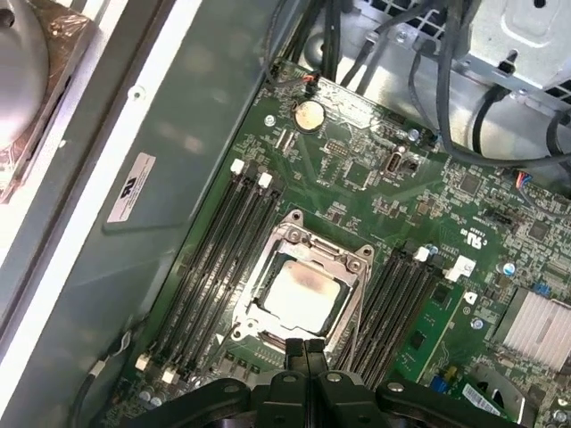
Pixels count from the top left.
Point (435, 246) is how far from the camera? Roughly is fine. 25 centimetres
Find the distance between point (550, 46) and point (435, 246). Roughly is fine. 13 centimetres
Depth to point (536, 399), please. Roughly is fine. 25 centimetres
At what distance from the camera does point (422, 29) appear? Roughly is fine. 25 centimetres
